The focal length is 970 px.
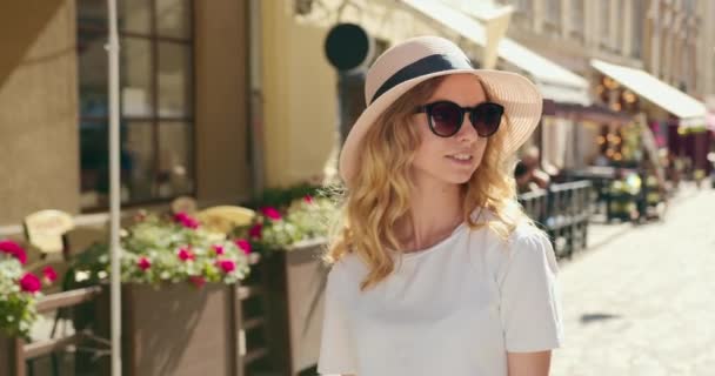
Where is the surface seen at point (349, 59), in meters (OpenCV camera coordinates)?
(-0.08, -1.37, 10.28)

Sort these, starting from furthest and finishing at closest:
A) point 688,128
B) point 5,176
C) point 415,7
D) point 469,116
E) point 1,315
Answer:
point 688,128
point 415,7
point 5,176
point 1,315
point 469,116

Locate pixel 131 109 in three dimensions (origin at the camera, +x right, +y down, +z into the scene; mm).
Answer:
(-2001, -691, 8555)

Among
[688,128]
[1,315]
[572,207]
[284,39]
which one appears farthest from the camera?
[688,128]

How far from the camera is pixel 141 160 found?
8.74m

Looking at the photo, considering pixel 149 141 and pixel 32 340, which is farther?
pixel 149 141

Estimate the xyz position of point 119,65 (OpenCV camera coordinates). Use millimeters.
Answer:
(-2038, -1051, 8281)

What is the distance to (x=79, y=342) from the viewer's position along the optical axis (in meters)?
4.50

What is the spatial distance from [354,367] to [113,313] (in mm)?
2251

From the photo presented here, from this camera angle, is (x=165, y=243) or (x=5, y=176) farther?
(x=5, y=176)

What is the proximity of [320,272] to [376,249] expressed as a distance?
4.03 metres

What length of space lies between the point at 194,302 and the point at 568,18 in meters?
22.2

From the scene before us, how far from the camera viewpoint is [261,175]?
34.7ft

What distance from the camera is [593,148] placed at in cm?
2873

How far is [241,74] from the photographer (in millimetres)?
10336

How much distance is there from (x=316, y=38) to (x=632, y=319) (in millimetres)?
5064

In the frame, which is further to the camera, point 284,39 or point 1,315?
point 284,39

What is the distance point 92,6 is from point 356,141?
251 inches

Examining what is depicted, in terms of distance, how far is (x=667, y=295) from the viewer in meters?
9.74

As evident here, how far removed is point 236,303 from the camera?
5.39 metres

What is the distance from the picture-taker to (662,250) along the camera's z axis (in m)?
13.8

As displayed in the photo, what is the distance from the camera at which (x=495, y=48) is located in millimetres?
8766

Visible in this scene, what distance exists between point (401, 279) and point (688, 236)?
14.7 meters
